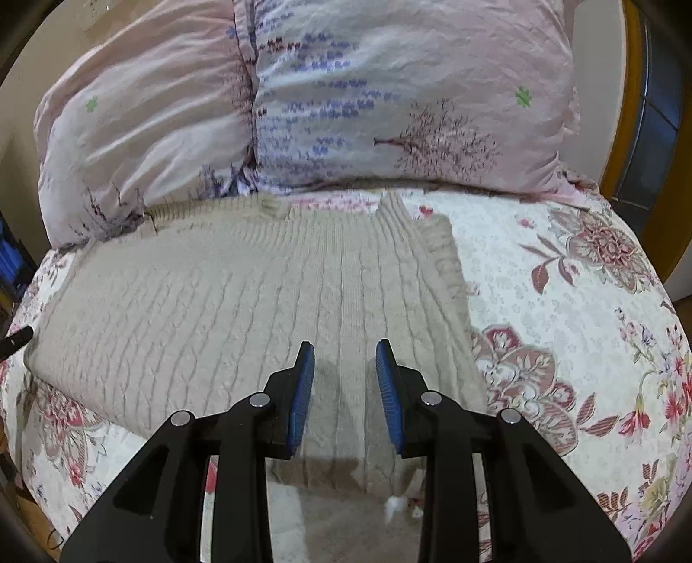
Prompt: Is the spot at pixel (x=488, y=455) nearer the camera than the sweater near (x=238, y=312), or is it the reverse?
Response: the spot at pixel (x=488, y=455)

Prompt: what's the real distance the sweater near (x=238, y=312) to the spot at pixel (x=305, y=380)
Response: 90 millimeters

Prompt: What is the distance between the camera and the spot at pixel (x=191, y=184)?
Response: 258 millimeters

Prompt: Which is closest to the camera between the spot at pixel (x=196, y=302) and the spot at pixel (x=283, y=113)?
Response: the spot at pixel (x=196, y=302)

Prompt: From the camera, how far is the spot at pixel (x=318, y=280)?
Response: 184 millimeters

